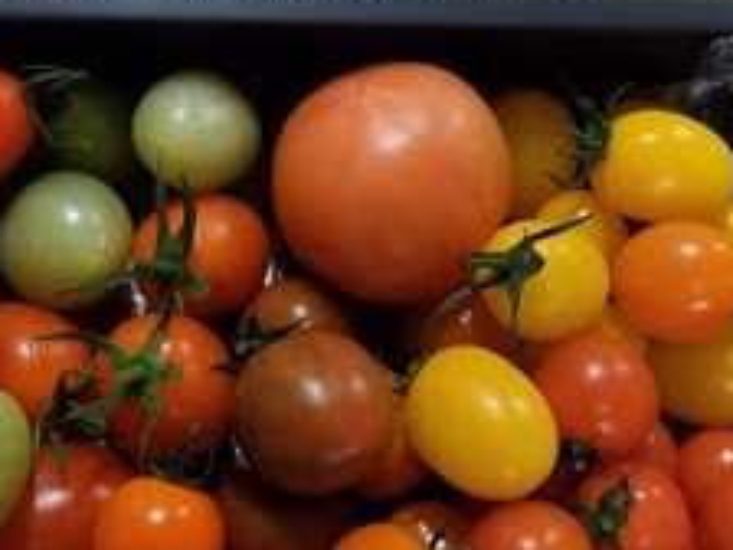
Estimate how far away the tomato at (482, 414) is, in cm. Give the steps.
Endpoints: (482, 347), (482, 500)
Real size ≈ 3.9 cm
Size in the image = 500 - 347 = 153 px
Focal length ≈ 980 px
Distance from the camera = focal length * real size / size in the image = 980 * 3.9 / 153 = 25.0 cm
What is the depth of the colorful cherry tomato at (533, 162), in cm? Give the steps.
Endpoints: (514, 90), (533, 217)
Real size ≈ 3.3 cm
Size in the image = sqrt((533 - 514)^2 + (217 - 90)^2) = 128 px
Distance from the camera = focal length * real size / size in the image = 980 * 3.3 / 128 = 25.3 cm
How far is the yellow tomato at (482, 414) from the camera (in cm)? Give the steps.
Endpoints: (483, 348), (484, 501)
Real size ≈ 3.9 cm
Size in the image = sqrt((484 - 483)^2 + (501 - 348)^2) = 153 px
Distance from the camera = focal length * real size / size in the image = 980 * 3.9 / 153 = 25.0 cm
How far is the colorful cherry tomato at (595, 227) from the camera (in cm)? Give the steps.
Endpoints: (549, 199), (622, 245)
Real size ≈ 2.5 cm
Size in the image = sqrt((622 - 549)^2 + (245 - 199)^2) = 86 px
Distance from the camera = focal length * real size / size in the image = 980 * 2.5 / 86 = 28.5 cm
